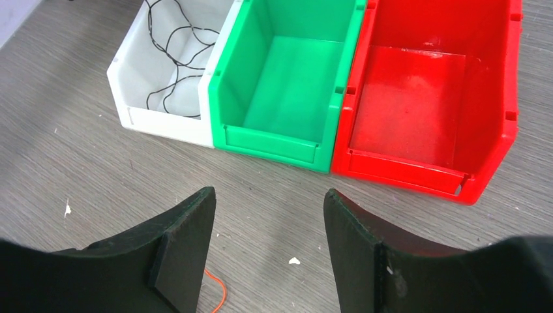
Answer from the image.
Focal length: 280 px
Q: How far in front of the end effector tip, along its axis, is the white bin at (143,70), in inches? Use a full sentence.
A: Measured along the approach axis, the fingertips are short of the white bin at (143,70) by 8.1 inches.
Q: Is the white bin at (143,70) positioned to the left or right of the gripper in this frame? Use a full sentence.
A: In the photo, the white bin at (143,70) is found to the left of the gripper.
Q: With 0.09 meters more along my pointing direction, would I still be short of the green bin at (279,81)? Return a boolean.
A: true
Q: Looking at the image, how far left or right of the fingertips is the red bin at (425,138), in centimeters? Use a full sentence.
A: To line the gripper up with the red bin at (425,138), it needs to move 15.6 centimeters right.
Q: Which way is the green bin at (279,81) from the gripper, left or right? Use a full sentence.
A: Measured against the claw, the green bin at (279,81) lies right.
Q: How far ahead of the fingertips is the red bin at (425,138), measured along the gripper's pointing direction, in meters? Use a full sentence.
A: Looking down the gripper's axis, the fingertips are behind the red bin at (425,138) by 0.114 meters.
